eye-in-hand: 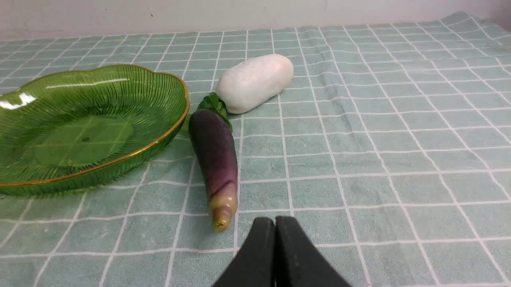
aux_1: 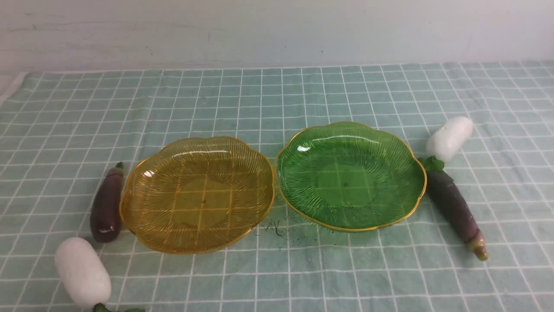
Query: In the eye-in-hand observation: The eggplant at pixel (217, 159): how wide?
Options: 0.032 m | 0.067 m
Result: 0.032 m
